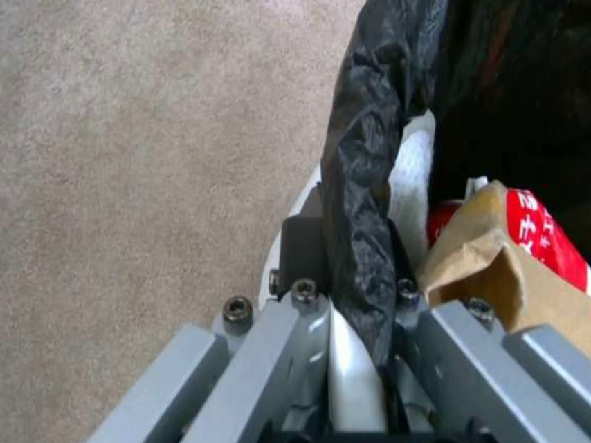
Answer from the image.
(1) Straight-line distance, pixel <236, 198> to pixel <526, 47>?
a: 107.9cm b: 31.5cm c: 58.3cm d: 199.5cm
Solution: b
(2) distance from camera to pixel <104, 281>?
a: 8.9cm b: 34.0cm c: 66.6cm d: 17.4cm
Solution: b
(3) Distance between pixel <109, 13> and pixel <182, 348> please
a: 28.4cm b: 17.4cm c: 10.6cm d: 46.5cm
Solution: d
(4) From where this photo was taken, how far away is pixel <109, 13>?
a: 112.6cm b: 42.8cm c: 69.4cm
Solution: b
